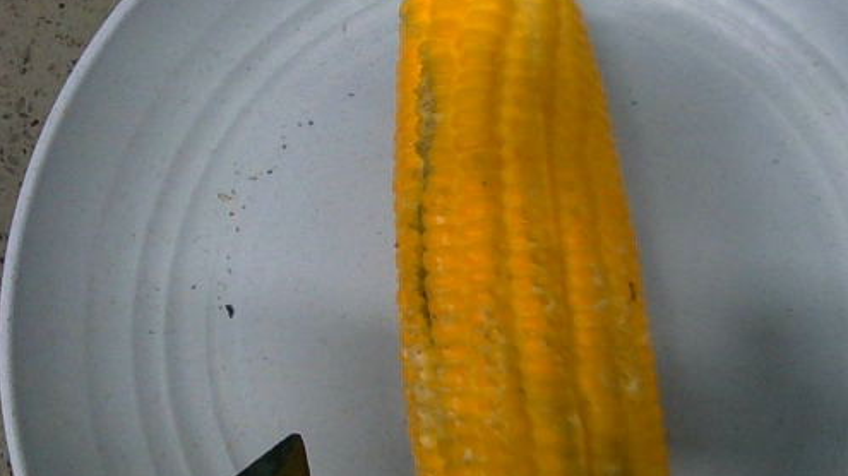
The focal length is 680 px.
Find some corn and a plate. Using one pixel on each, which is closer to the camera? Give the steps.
Corn: pixel (537, 428), depth ≈ 11.4 cm
Plate: pixel (840, 197), depth ≈ 16.3 cm
Comparison: 11.4 < 16.3
Answer: corn
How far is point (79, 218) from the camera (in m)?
0.146
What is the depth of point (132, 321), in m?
0.154
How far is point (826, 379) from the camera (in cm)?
16.1
